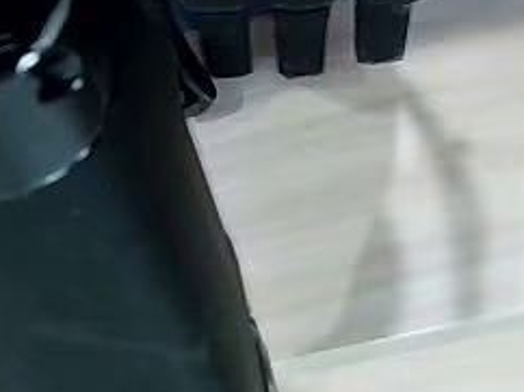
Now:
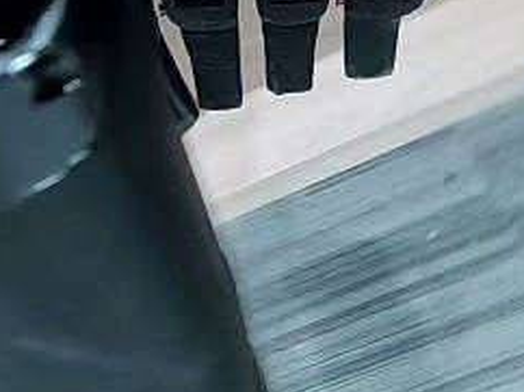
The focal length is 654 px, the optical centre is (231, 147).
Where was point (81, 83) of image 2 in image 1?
on the gripper
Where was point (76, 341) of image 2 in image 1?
on the gripper
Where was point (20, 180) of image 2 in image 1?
on the gripper
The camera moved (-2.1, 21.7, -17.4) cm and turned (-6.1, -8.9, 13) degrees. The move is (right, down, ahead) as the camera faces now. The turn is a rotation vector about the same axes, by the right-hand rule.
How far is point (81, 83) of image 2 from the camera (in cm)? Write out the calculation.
Match in image 1: it moves with the camera, so can't triangulate
Estimated depth ≈ 6.0 cm
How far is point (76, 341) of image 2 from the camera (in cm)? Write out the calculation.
Match in image 1: it moves with the camera, so can't triangulate
Estimated depth ≈ 7.3 cm
